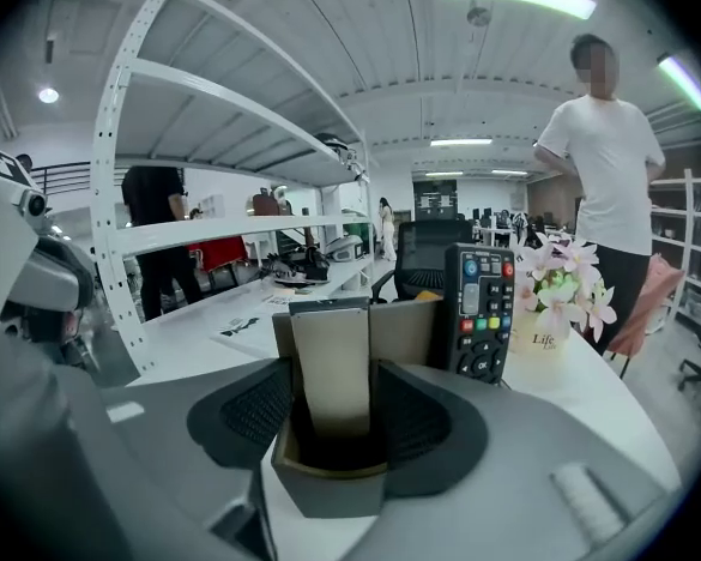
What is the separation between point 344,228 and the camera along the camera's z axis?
2317 mm

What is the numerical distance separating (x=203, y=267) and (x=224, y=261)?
30.0 centimetres

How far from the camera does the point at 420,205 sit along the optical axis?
5350 millimetres

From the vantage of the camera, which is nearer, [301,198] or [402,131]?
[402,131]

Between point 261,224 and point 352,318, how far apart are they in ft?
1.883

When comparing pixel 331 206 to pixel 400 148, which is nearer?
pixel 331 206

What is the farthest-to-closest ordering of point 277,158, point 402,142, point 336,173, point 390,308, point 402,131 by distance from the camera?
point 402,142, point 402,131, point 336,173, point 277,158, point 390,308

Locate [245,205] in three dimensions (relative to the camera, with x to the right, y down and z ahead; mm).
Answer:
(-2513, -1792, 3735)

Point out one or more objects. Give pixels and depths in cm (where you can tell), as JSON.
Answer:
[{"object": "perforated post", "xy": [103, 199]}, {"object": "flowers", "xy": [566, 287]}, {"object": "remote", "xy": [482, 309], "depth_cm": 9.2}]

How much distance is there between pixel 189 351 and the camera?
0.932ft

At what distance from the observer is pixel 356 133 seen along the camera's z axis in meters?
1.436

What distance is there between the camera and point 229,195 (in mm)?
3641

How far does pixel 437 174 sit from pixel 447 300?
6.373 m

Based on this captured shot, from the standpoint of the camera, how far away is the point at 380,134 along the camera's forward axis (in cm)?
325.3

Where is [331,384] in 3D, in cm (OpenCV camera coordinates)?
(-1.0, 5.9, 9.5)

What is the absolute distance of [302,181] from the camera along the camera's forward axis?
1.584m

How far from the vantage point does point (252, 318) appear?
417 mm

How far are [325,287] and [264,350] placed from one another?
2.390 feet
